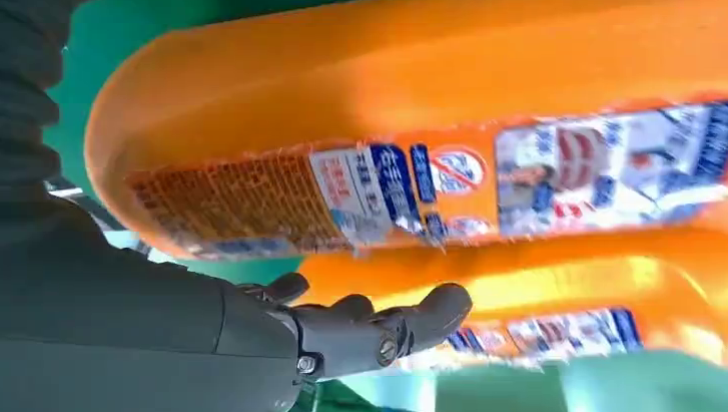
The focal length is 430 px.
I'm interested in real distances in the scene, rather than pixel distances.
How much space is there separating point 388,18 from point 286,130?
41 millimetres

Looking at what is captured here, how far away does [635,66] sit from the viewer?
104mm

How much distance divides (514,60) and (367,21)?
40mm

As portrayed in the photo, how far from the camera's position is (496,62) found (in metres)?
0.11

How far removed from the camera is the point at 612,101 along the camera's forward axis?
0.11m

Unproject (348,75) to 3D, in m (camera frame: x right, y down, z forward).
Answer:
(-0.004, -0.035, 0.115)

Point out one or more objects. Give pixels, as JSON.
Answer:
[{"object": "bottle", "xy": [453, 139]}]

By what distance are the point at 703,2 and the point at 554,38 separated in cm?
3.2

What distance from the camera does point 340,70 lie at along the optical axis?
0.376 ft

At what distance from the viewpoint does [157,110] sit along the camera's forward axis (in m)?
0.13

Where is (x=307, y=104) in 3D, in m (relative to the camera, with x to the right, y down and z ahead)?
(-0.016, -0.028, 0.119)

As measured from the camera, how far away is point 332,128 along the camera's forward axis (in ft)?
0.40

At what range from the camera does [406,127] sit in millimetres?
117

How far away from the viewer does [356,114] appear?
118 mm
